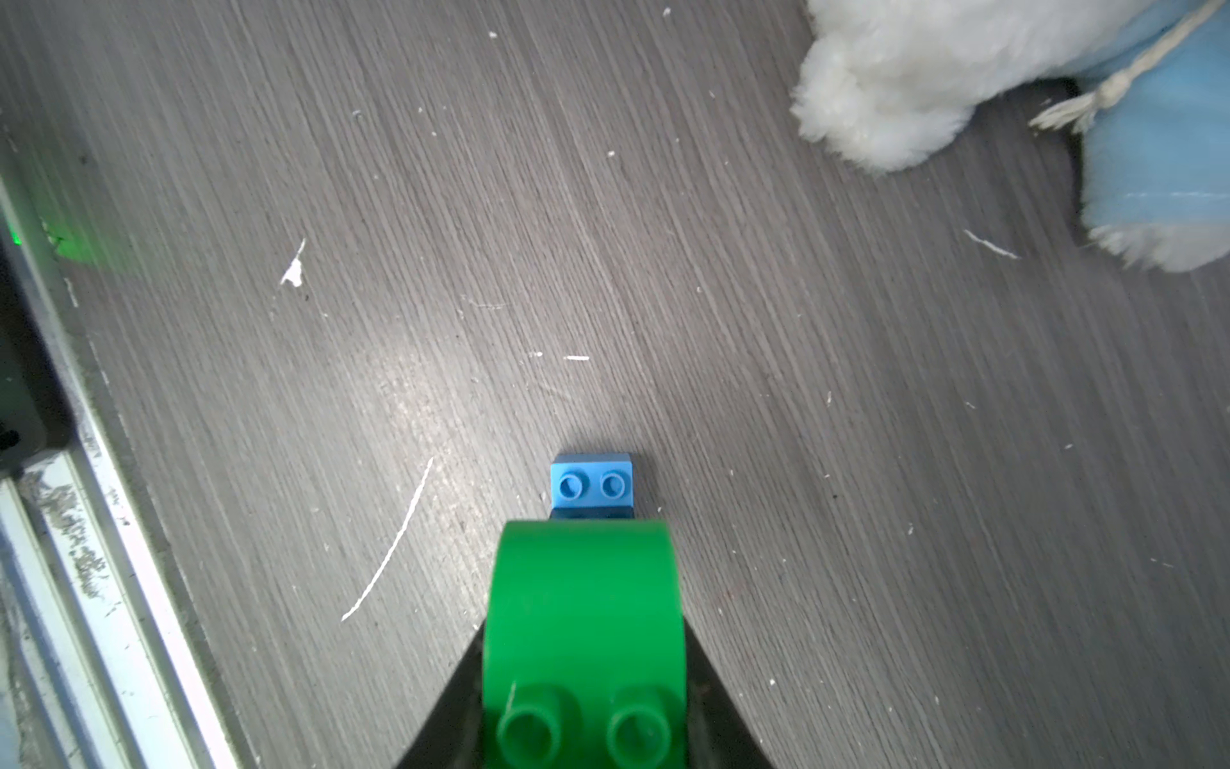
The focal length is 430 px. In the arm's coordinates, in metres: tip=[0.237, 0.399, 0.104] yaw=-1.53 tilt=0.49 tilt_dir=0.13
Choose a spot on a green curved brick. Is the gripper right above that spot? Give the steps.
Green curved brick: at (586, 600)
Spot straight below the gripper: (595, 633)
Gap right in the picture: about -0.001 m
Gap up in the picture: about 0.017 m
Picture right, in the arm's axes = (cos(yaw), sin(yaw)) = (cos(-1.53), sin(-1.53)) = (0.041, -0.999)
Picture up, in the arm's axes = (-sin(yaw), cos(yaw)) = (0.999, 0.041)
Move = gap right * picture right + gap up * picture up = -0.001 * (0.041, -0.999) + 0.017 * (0.999, 0.041) = (0.017, 0.002) m
New position = tip + move = (0.237, 0.399) + (0.017, 0.002) = (0.254, 0.401) m
Length of the move = sqrt(0.017^2 + 0.002^2) = 0.017 m
Lined up (within 0.02 m)? 0.017 < 0.02, so yes
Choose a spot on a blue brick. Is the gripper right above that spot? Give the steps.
Blue brick: at (592, 485)
Spot straight below the gripper: (595, 633)
Gap right in the picture: about -0.004 m
Gap up in the picture: about 0.017 m
Picture right, in the arm's axes = (cos(yaw), sin(yaw)) = (cos(-1.53), sin(-1.53)) = (0.041, -0.999)
Picture up, in the arm's axes = (-sin(yaw), cos(yaw)) = (0.999, 0.041)
Move = gap right * picture right + gap up * picture up = -0.004 * (0.041, -0.999) + 0.017 * (0.999, 0.041) = (0.017, 0.005) m
New position = tip + move = (0.237, 0.399) + (0.017, 0.005) = (0.254, 0.404) m
Length of the move = sqrt(0.017^2 + 0.005^2) = 0.018 m
Lined up (within 0.02 m)? 0.018 < 0.02, so yes
